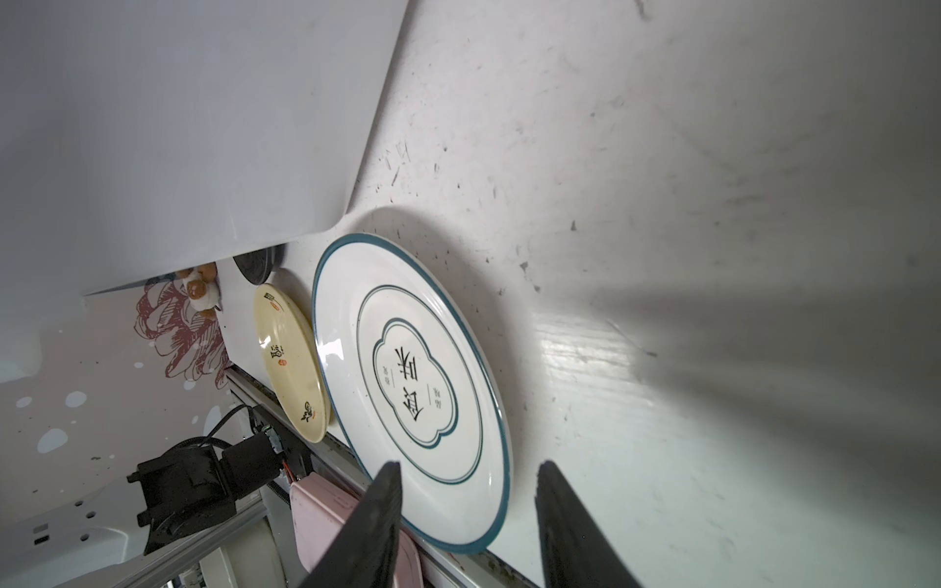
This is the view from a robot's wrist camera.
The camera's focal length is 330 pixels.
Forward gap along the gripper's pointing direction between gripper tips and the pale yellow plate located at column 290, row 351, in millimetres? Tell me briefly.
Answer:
It's 221 mm.
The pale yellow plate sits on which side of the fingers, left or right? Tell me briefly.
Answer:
I'm going with left.
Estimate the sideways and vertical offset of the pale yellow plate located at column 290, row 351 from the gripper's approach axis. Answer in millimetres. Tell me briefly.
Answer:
Move 182 mm left and 122 mm down.
